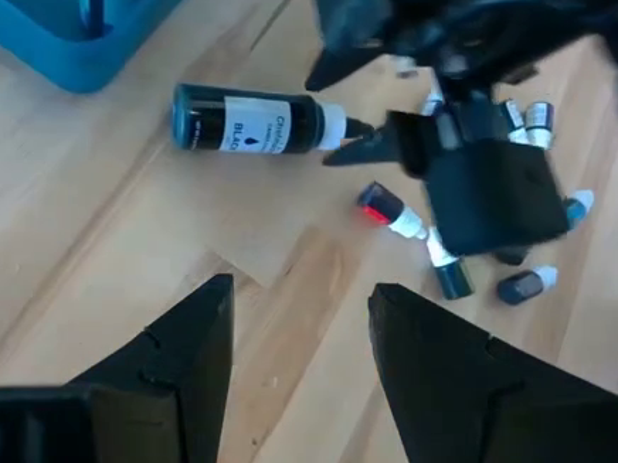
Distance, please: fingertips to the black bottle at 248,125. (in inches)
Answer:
Approximately 5.8 inches.
